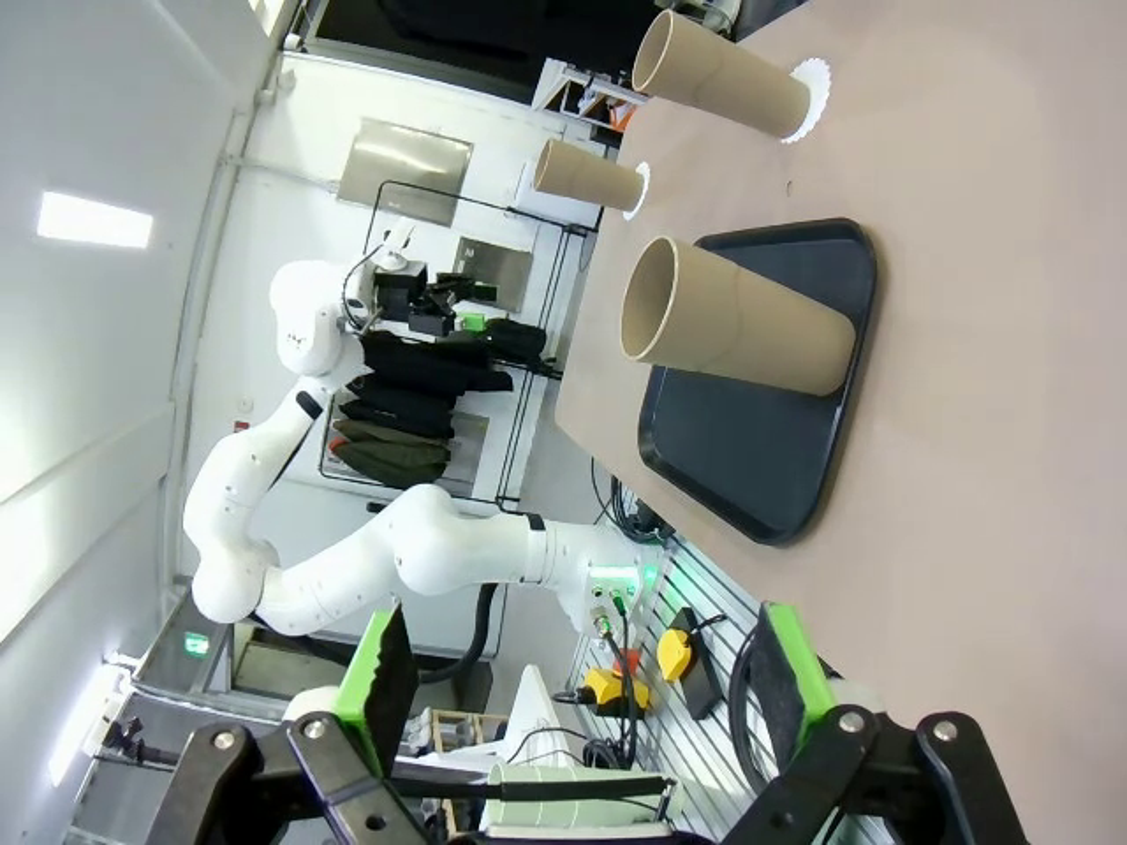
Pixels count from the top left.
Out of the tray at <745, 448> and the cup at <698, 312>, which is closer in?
cup
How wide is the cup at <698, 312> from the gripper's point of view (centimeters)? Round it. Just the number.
7
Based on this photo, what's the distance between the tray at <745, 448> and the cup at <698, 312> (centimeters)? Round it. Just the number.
21
